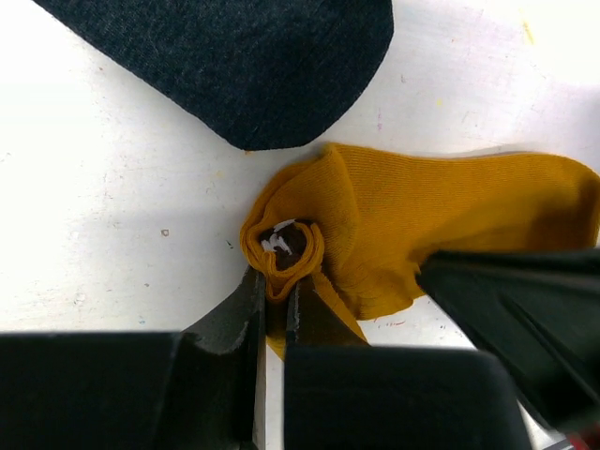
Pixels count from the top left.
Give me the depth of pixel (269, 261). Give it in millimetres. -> 136 millimetres
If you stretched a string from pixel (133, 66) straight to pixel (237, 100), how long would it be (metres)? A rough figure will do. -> 0.03 metres
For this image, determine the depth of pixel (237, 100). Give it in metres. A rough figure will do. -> 0.12 metres
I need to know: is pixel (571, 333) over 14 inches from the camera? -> No
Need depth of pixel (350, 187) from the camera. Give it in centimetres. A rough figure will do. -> 15 centimetres
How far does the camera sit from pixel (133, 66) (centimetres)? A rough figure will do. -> 11 centimetres
